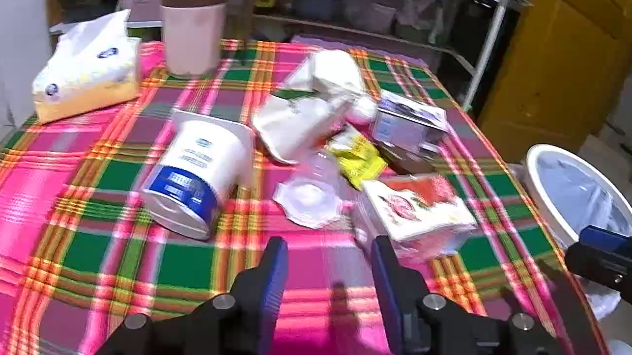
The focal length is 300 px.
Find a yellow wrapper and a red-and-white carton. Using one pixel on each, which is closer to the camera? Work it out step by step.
Yellow wrapper: at (359, 156), depth ≈ 24.6 cm
Red-and-white carton: at (416, 210), depth ≈ 18.9 cm
Comparison: 18.9 < 24.6
Answer: red-and-white carton
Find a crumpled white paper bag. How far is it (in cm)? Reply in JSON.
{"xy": [295, 122], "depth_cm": 23.0}
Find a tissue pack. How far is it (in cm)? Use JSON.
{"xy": [89, 67], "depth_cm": 23.0}
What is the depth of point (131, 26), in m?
0.80
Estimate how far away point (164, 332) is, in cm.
6.6
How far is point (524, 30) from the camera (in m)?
0.87
